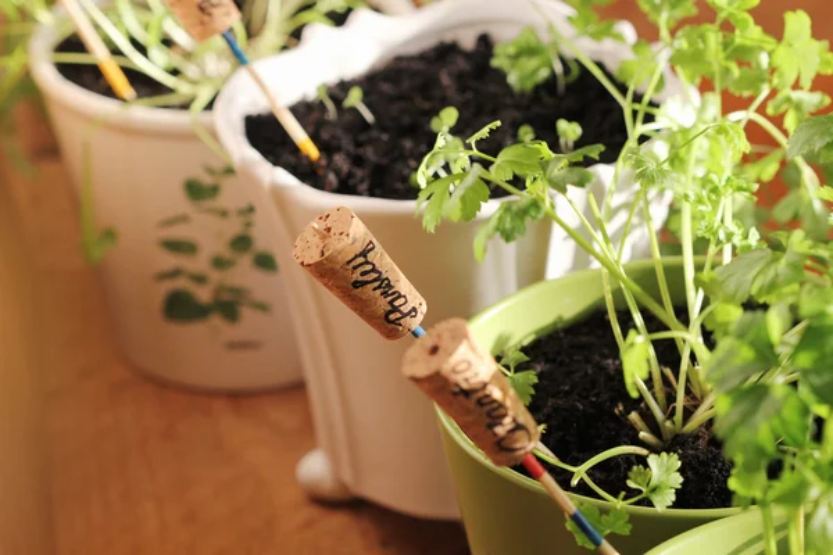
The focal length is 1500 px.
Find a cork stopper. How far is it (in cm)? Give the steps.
Pixel: (472, 391)
Opposite edges: (425, 335), (525, 454)
Span in pixels = sqrt((525 - 425)^2 + (454 - 335)^2) = 155 px
Physical span: about 4.2 cm
Depth = focal length * physical span / span in pixels = 1500 * 4.2 / 155 = 40.6 cm
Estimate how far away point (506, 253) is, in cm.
58.4
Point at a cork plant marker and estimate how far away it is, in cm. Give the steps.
Pixel: (360, 272)
Opposite edges: (310, 222), (418, 332)
Span in pixels = sqrt((418 - 310)^2 + (332 - 222)^2) = 154 px
Physical span: about 4.4 cm
Depth = focal length * physical span / span in pixels = 1500 * 4.4 / 154 = 42.9 cm
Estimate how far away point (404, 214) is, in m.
0.57
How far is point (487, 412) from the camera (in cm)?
40.9
